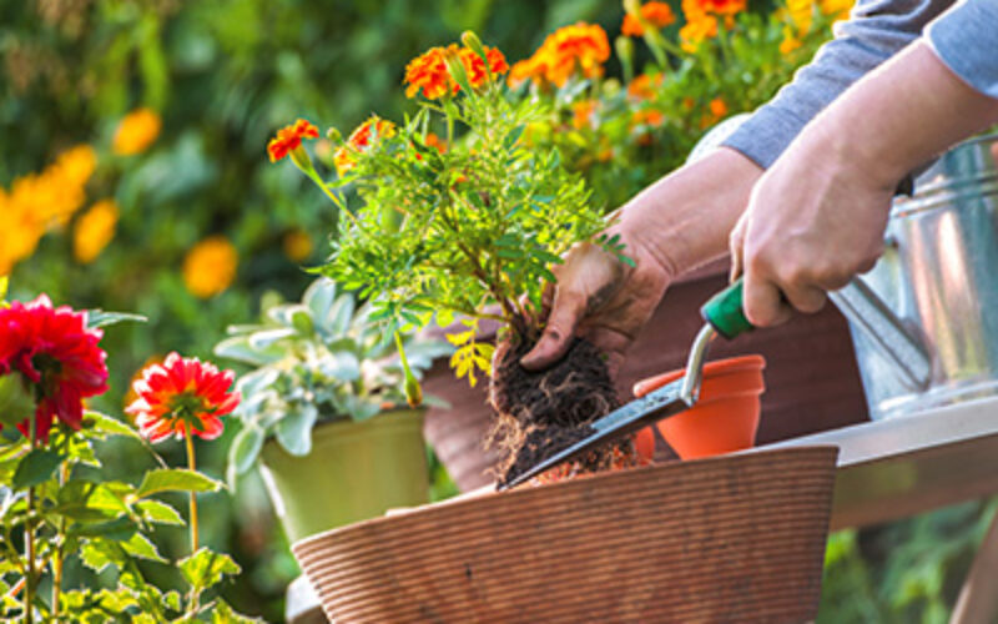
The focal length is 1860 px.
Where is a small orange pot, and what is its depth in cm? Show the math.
Position in the image: (711, 409)
Opposite edges: (639, 451), (762, 381)
Size in the image = √((762 − 639)² + (451 − 381)²) = 142 px
Real size ≈ 9.9 cm
Distance = focal length × real size / size in the image = 1860 × 9.9 / 142 = 129.7 cm
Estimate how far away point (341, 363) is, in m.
1.75
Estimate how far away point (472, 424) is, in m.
1.63
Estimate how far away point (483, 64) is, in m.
1.19
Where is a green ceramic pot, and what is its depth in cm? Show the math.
Position in the image: (348, 473)
Opposite edges: (271, 499), (424, 446)
Size in the image = √((424 − 271)² + (499 − 446)²) = 162 px
Real size ≈ 14.9 cm
Distance = focal length × real size / size in the image = 1860 × 14.9 / 162 = 171.1 cm
